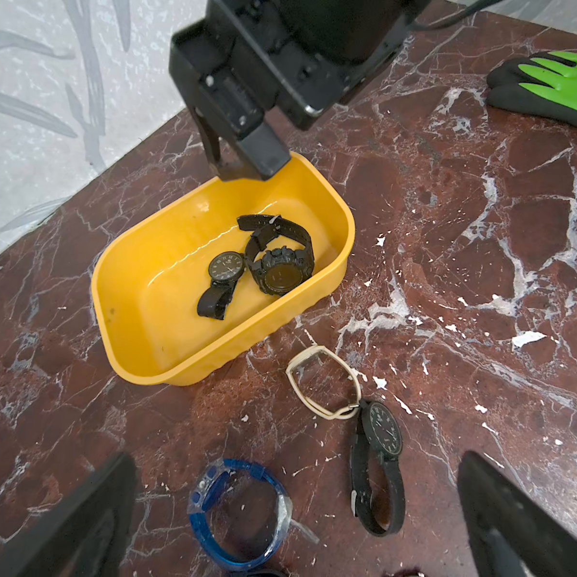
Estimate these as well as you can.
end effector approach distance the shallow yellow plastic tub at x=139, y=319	24 centimetres.
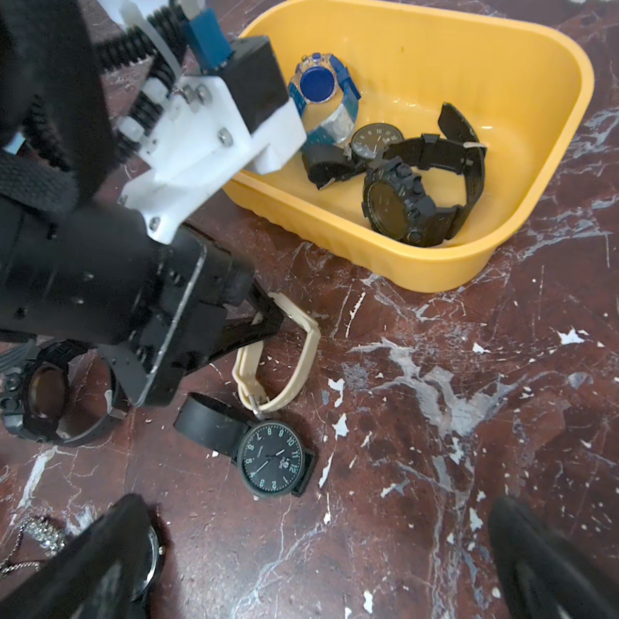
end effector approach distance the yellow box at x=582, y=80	16 centimetres.
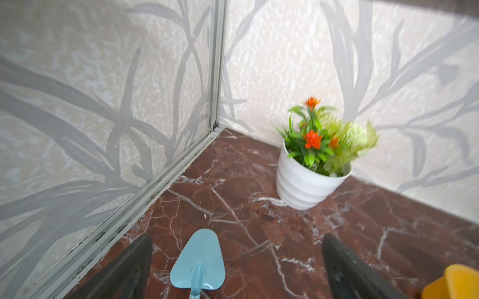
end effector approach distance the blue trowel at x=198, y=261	8 centimetres.
